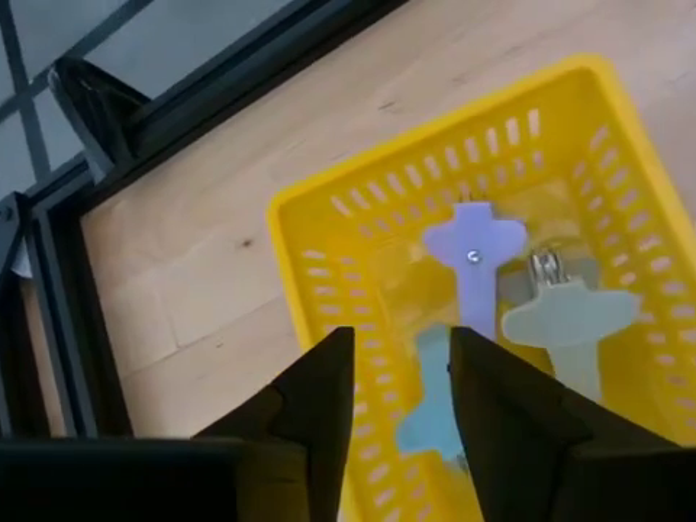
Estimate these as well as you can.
**Question:** remaining gripper advance to the yellow basket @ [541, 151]?
(A) 0.155 m
(B) 0.073 m
(C) 0.106 m
**Answer:** B

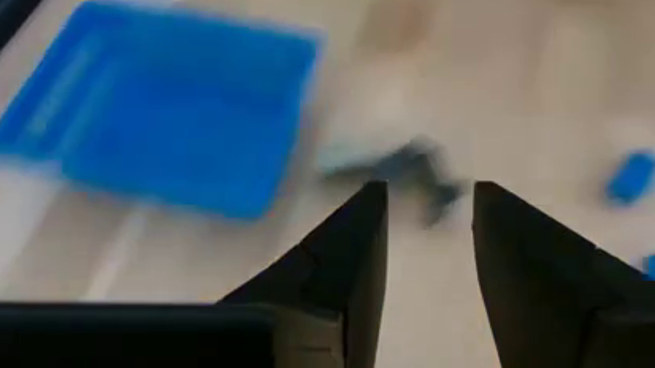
**Question:** remaining gripper advance to the blue basket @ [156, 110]?
(A) 0.223 m
(B) 0.135 m
**Answer:** A

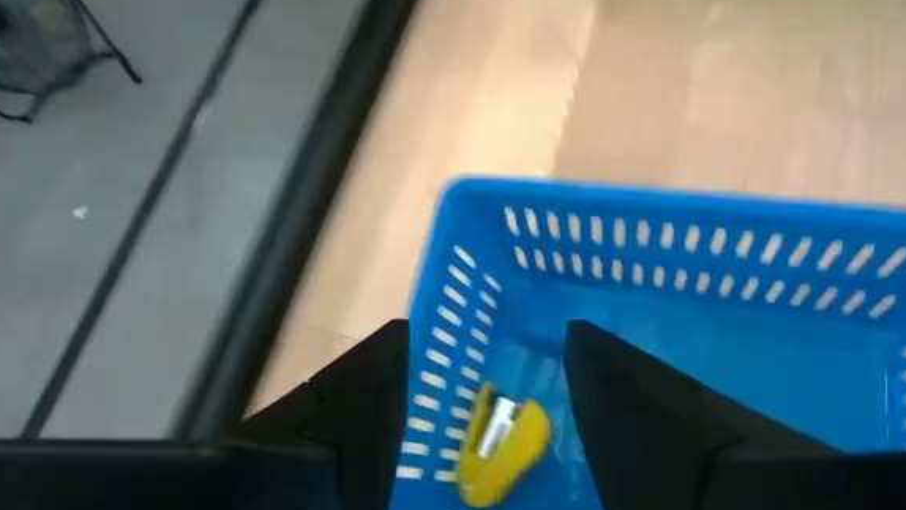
**Question:** remaining gripper advance to the blue basket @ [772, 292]?
(A) 0.053 m
(B) 0.027 m
(C) 0.105 m
(D) 0.208 m
**Answer:** A

